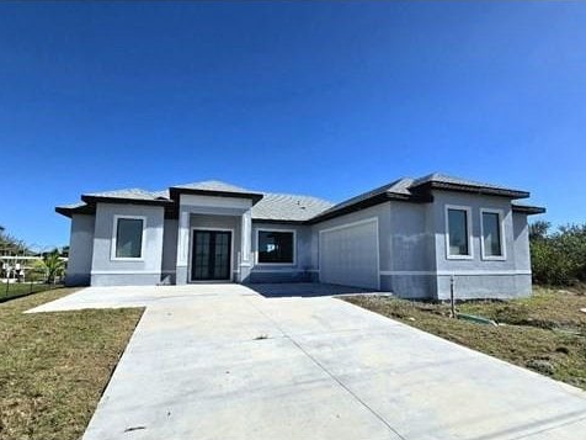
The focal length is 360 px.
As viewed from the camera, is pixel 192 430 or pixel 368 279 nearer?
pixel 192 430

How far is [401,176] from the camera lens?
49.1ft

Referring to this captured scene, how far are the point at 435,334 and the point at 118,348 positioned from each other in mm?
5388

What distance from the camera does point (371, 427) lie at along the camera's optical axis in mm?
3070

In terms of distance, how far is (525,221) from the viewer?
15162 mm

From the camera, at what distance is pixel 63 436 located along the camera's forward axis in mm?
3000

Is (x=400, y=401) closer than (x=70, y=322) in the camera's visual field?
Yes

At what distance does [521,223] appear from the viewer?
49.6ft

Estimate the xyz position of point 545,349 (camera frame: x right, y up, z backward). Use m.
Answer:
(4.11, -2.10, -5.56)

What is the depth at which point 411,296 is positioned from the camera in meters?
12.1

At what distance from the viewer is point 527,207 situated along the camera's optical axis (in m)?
15.0

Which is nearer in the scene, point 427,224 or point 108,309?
point 108,309

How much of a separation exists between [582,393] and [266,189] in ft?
69.0

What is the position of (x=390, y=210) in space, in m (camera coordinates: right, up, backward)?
(3.41, 0.34, -12.15)

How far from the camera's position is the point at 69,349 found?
5.59 m

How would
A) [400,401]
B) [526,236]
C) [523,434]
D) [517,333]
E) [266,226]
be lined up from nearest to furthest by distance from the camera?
[523,434], [400,401], [517,333], [526,236], [266,226]

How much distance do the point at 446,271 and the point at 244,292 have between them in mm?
7037

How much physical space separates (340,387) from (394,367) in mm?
1046

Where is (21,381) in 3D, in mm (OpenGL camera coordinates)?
(-3121, -1863, -4281)

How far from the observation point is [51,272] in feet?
62.1

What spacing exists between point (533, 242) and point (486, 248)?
12.5 meters

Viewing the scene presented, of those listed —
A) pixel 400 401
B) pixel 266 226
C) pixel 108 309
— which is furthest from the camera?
pixel 266 226

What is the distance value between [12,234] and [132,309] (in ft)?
100
